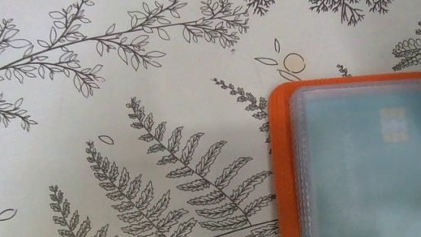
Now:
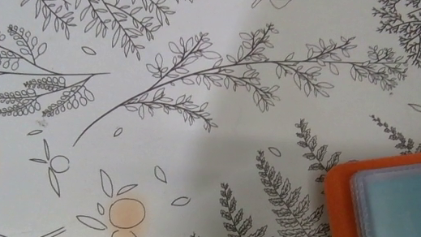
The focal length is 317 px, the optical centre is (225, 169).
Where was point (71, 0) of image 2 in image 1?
out of view
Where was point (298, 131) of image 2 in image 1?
[131, 112]
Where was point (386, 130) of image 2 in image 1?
[232, 92]
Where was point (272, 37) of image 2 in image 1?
[87, 11]
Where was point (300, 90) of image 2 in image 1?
[127, 65]
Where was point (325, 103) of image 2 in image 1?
[158, 74]
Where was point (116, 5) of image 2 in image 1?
out of view
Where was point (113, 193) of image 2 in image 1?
out of view
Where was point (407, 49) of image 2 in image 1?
out of view
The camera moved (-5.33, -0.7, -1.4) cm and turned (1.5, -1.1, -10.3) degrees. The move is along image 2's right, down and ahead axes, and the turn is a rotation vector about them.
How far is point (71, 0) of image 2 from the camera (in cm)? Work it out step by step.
Same point in image 1: out of view, so can't triangulate
Estimated depth ≈ 12.1 cm
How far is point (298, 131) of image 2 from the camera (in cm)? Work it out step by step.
Same point in image 1: (131, 112)
Lens distortion: small
With the camera's turn undone = (131, 112) rotated by (-1.5, 1.1, 10.3) degrees = (149, 106)
Disparity in x = 149 - 298 = -149 px
Pixels from centre = 149 - 225 = -76 px
Depth = (focal length * move right - pixels from centre * move ahead) / disparity = (317 * (-5.33) - (-76) * (-1.4)) / (-149) = (-1689.61 - 106.4) / (-149) = -1796.01 / (-149) = 12.1 cm
